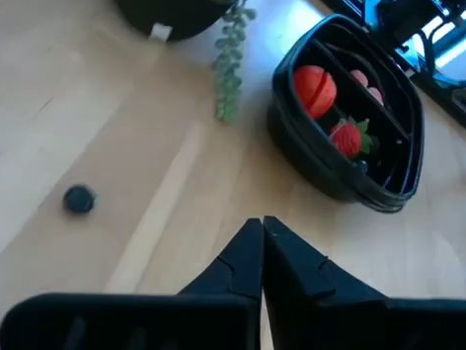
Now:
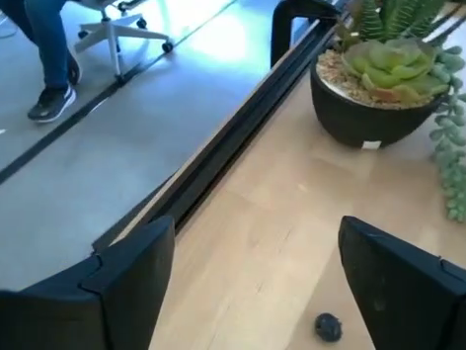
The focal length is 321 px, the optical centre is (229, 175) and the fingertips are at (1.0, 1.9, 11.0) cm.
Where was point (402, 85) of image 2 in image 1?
out of view
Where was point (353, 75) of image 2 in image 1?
out of view
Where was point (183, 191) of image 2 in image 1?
out of view
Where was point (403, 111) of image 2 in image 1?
out of view
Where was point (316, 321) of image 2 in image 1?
[65, 193]
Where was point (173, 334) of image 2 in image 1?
out of view
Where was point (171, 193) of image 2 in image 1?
out of view
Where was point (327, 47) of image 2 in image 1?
out of view
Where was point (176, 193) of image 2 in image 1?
out of view
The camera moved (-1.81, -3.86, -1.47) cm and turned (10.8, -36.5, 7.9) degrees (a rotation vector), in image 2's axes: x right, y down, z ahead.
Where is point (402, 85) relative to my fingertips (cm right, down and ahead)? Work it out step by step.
Same point in image 1: out of view, so can't triangulate
Depth ≈ 20.7 cm
Right of the camera = (x - centre x) × depth / focal length = (402 - 229) × 20.7 / 321 = 11.2 cm
Down from the camera = (y - centre y) × depth / focal length = (85 - 175) × 20.7 / 321 = -5.8 cm
Offset = (right, down, depth) - fingertips = (11.2, -5.8, 20.7) - (1.0, 1.9, 11.0) = (10.2, -7.7, 9.7) cm
Between the fingers? no
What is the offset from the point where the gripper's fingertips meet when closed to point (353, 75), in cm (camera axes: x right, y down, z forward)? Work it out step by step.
Same point in image 1: out of view, so can't triangulate
Depth ≈ 22.5 cm
Right of the camera = (x - centre x) × depth / focal length = (353 - 229) × 22.5 / 321 = 8.7 cm
Down from the camera = (y - centre y) × depth / focal length = (75 - 175) × 22.5 / 321 = -7.0 cm
Offset = (right, down, depth) - fingertips = (8.7, -7.0, 22.5) - (1.0, 1.9, 11.0) = (7.7, -8.9, 11.5) cm
Between the fingers? no
